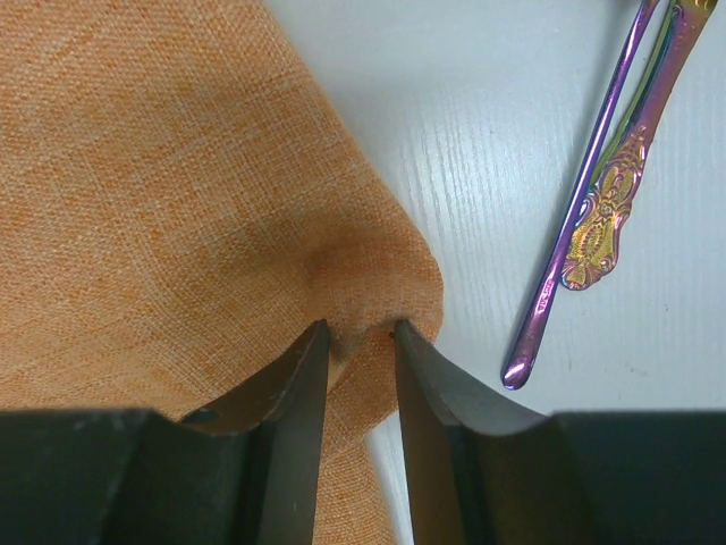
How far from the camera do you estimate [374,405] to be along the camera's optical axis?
0.536ft

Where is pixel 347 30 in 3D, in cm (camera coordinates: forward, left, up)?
(15.6, 0.6, 8.8)

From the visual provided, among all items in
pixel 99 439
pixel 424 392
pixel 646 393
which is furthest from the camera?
pixel 646 393

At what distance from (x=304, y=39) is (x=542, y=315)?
13.8 cm

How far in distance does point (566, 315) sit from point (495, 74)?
0.098 meters

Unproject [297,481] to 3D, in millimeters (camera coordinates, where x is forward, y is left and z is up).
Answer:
(81, 12, -37)

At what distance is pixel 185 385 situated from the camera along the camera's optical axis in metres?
0.156

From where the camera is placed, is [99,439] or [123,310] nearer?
[99,439]

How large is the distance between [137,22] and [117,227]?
0.197 feet

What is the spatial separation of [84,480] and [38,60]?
14.3 cm

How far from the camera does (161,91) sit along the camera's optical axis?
13.0 cm

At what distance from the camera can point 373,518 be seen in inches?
7.36

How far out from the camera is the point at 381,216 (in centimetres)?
14.8

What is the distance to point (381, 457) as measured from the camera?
0.189 meters

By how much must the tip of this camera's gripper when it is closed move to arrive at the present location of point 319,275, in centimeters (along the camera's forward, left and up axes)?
(0.5, 1.4, 1.9)

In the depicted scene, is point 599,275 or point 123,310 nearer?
point 123,310

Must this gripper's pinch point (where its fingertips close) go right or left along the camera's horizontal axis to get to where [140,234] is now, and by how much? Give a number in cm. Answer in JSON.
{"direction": "left", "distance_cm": 6.9}

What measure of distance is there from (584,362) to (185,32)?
187 mm

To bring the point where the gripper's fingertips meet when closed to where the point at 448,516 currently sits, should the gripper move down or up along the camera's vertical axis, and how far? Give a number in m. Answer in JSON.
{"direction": "down", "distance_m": 0.019}

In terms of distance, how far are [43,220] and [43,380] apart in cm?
6.0

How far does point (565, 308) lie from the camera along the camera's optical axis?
180mm

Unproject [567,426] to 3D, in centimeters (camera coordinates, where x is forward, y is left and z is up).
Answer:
(3.3, -1.5, -1.1)

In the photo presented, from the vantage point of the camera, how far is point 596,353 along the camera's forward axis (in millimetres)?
183

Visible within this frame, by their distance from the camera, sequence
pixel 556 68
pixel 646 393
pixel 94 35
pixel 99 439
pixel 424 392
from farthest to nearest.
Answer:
pixel 646 393
pixel 556 68
pixel 94 35
pixel 424 392
pixel 99 439

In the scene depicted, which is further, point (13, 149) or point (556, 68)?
point (556, 68)

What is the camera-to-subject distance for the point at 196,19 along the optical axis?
125 millimetres

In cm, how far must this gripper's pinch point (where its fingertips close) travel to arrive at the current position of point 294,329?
2.6
